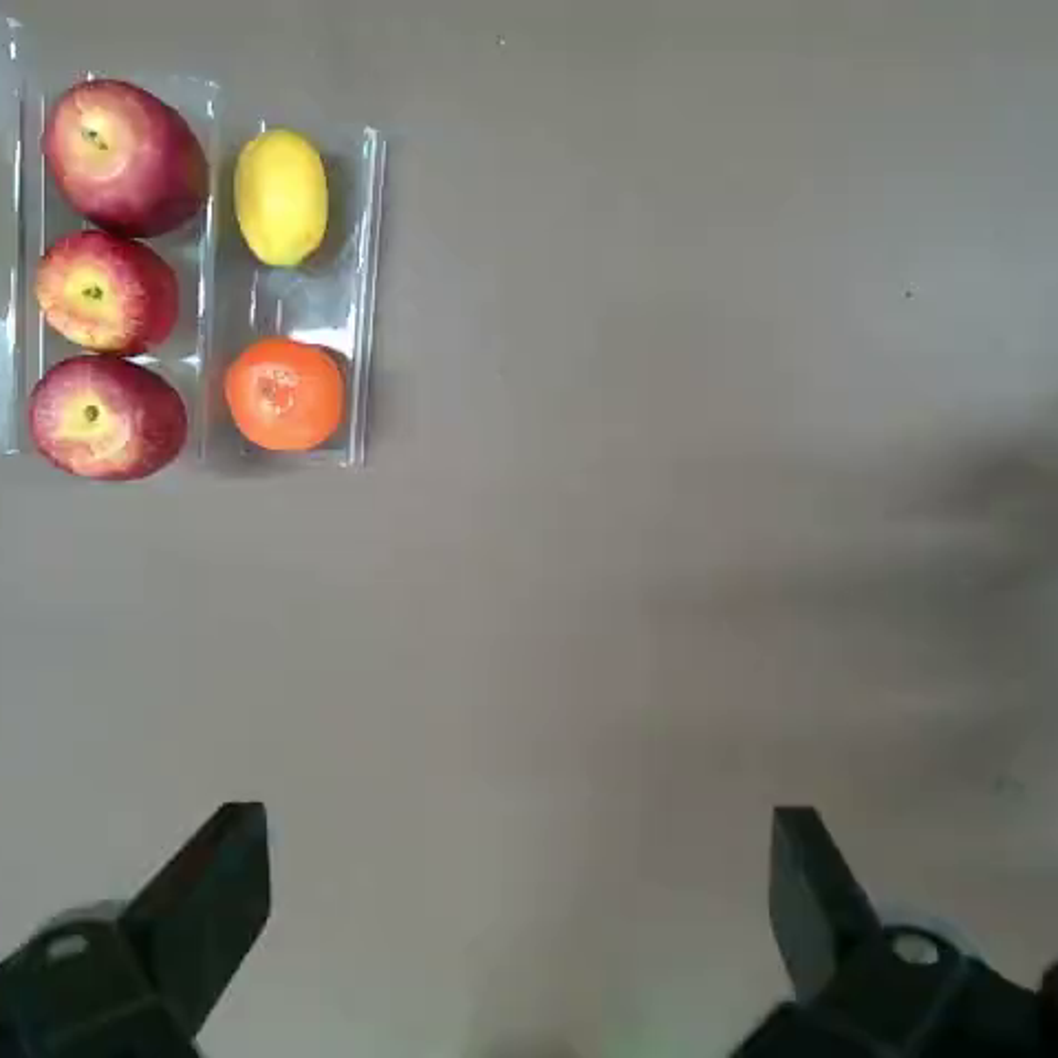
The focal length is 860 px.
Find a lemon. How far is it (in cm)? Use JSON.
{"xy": [281, 177], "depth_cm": 52.5}
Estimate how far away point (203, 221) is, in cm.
53.5
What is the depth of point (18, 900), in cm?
69.4
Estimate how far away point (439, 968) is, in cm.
70.8
